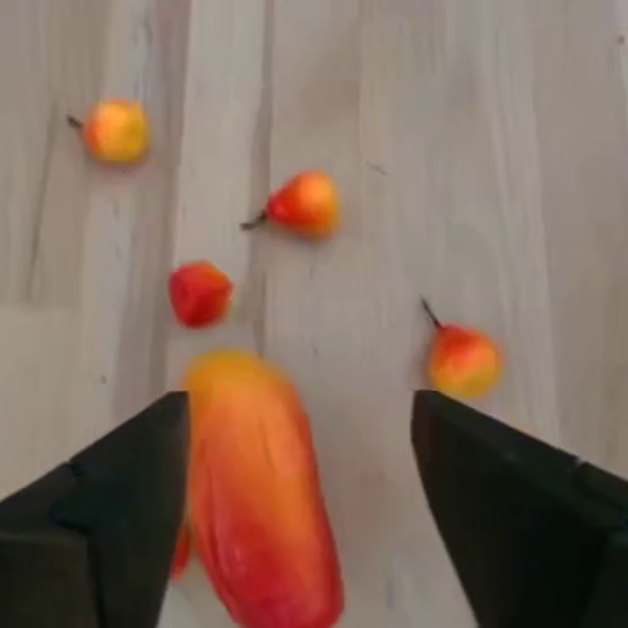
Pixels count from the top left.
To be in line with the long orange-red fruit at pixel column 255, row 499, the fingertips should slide 7mm left.
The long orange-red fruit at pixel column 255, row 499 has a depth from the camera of 212mm.
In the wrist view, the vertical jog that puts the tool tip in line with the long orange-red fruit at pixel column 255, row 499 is 82mm down.
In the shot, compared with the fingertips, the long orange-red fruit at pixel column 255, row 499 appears lower.
